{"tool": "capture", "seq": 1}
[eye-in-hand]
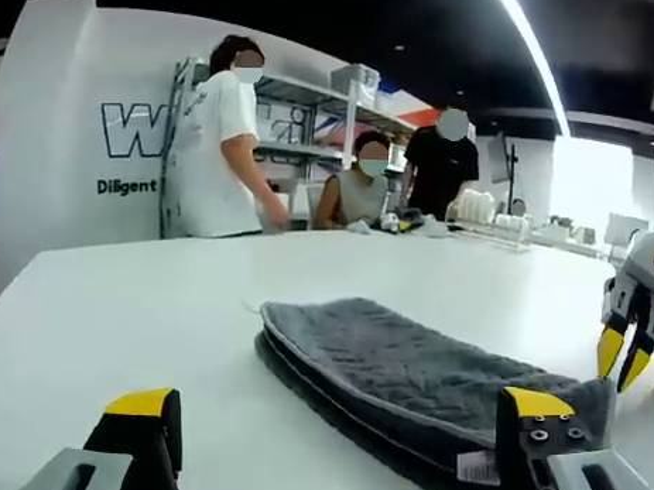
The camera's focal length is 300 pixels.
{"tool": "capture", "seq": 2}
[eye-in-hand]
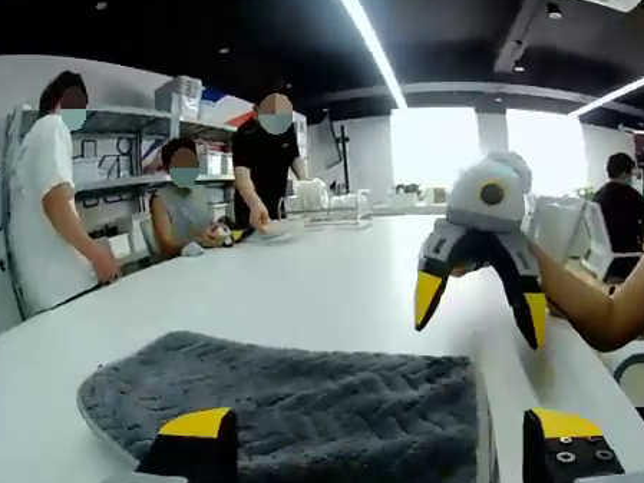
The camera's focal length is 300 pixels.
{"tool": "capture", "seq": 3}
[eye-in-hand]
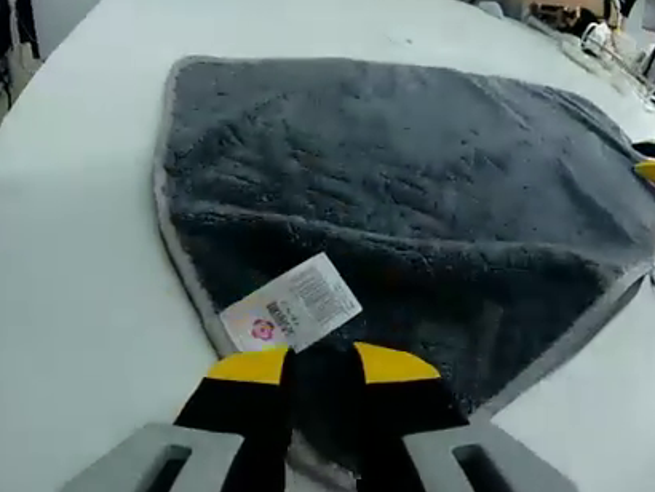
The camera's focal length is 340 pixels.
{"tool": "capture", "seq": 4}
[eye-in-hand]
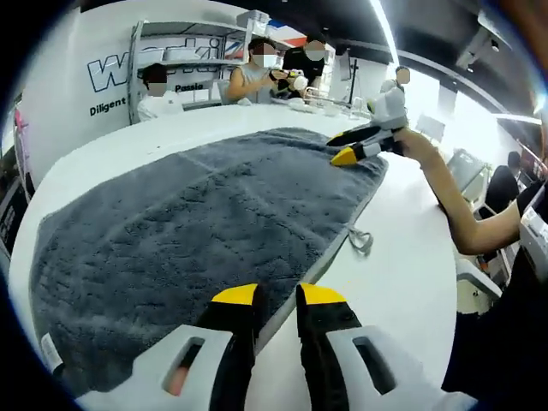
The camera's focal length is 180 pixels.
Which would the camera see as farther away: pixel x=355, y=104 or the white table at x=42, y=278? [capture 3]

pixel x=355, y=104

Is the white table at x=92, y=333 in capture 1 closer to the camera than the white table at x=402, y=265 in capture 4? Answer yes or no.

no

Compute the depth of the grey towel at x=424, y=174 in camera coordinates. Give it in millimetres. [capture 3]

209 mm

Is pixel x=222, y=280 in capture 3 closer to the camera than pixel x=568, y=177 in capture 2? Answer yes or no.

yes

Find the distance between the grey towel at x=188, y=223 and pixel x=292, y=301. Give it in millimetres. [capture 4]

119 mm

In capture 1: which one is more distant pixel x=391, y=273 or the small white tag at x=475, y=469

pixel x=391, y=273

